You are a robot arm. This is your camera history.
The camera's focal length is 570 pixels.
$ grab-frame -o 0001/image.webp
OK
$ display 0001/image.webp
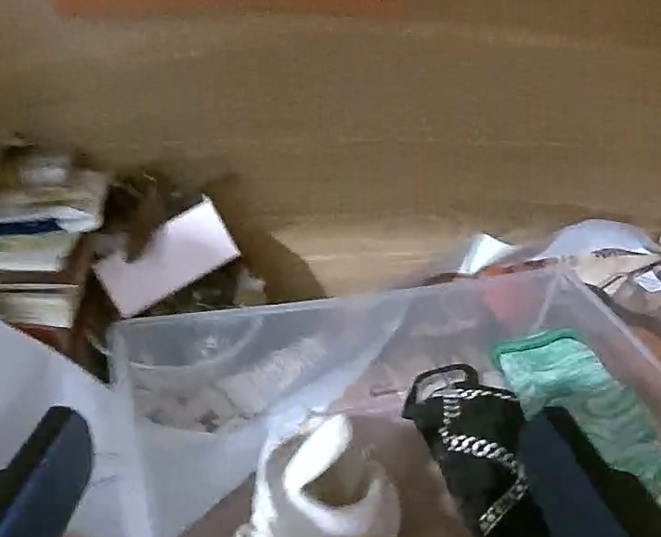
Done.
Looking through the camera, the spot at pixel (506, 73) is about 35.8cm away.
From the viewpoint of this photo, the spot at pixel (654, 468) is 23.3cm away.
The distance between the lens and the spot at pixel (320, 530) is 15.9cm.
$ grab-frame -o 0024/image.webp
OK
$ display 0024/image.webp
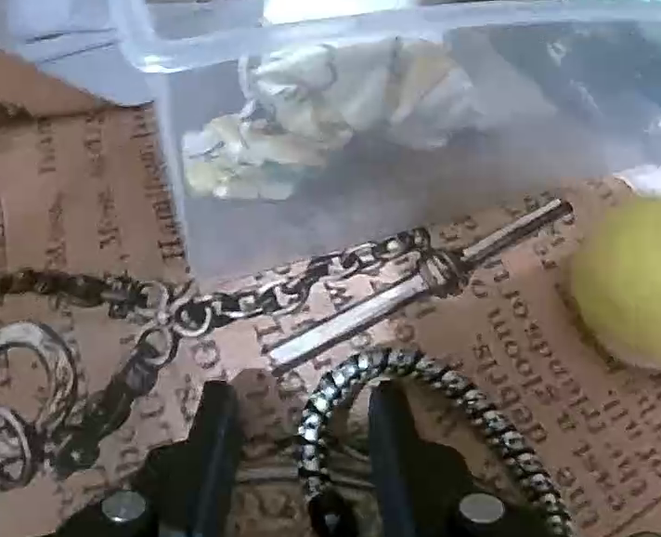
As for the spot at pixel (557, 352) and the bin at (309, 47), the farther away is the spot at pixel (557, 352).
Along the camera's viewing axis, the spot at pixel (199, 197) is 11.4cm out.
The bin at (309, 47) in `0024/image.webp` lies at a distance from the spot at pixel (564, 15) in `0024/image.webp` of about 5.8cm.
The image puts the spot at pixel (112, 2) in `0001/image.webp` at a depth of 27.2cm.
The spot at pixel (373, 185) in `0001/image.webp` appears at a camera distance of 38.1cm.
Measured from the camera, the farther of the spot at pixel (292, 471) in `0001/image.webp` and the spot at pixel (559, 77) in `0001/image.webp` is the spot at pixel (559, 77) in `0001/image.webp`.
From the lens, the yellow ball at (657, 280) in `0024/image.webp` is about 11.8cm away.
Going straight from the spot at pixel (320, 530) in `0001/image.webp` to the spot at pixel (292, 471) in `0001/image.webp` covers 2.2cm.
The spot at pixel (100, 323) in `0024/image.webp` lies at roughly 13.3cm from the camera.
